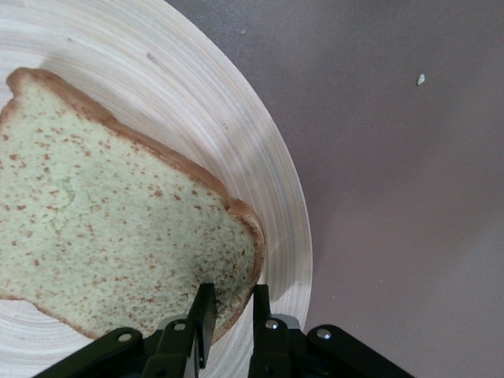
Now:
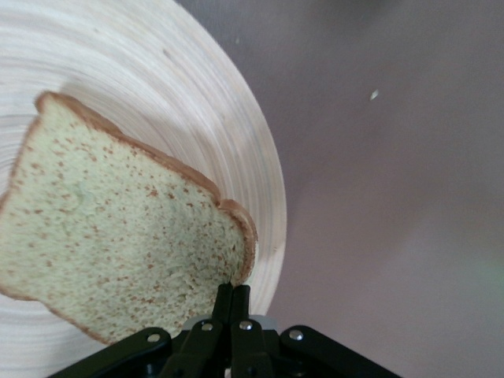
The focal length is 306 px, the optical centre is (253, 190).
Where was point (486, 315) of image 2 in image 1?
out of view
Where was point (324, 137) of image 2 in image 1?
[359, 137]
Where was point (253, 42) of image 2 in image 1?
[262, 30]
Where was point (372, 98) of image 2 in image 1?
[419, 82]
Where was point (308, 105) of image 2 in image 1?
[336, 100]
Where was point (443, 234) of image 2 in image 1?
out of view
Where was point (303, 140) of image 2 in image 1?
[332, 143]
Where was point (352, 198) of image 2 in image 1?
[397, 208]
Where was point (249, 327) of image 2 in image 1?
on the gripper
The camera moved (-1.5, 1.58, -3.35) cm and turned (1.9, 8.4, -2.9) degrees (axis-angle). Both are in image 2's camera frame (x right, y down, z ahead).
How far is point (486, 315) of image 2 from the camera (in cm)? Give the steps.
In image 1: out of view, so can't triangulate
Depth by eye ≈ 31.2 cm
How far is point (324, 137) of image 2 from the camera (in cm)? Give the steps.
In image 1: (359, 137)
Lens distortion: small
Corrected for the turn = (359, 137) rotated by (-1.9, -8.4, 2.9) degrees = (313, 153)
Shift in y = 153 − 137 = 16 px
Pixels from centre = 153 − 190 = -37 px
Depth = (focal length × move down − pixels from centre × move ahead) / shift = (306 × 1.58 − (-37) × (-3.35)) / 16 = (483.48 − 123.95) / 16 = 359.53 / 16 = 22.5 cm
